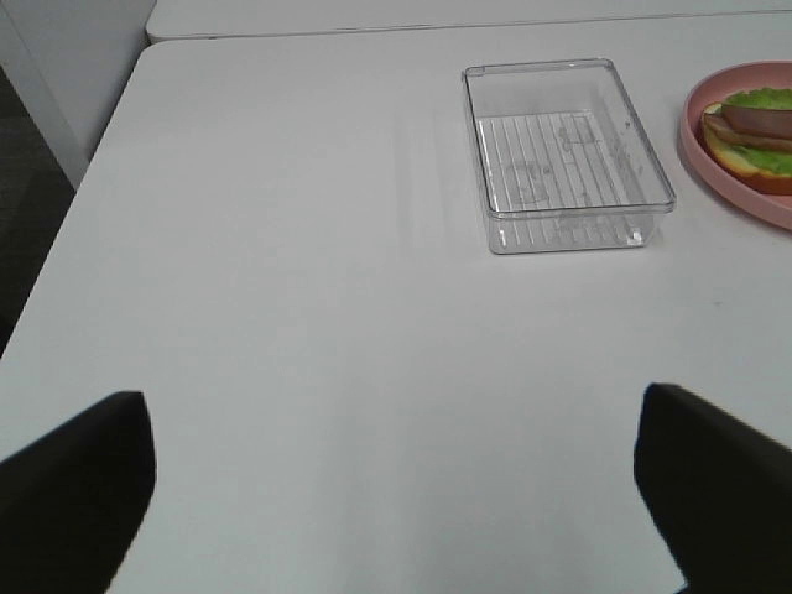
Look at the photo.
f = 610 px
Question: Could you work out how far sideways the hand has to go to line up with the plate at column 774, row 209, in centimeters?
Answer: About 28.8 cm to the right, I think.

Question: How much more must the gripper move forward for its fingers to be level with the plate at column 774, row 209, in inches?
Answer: 13.4 in or so.

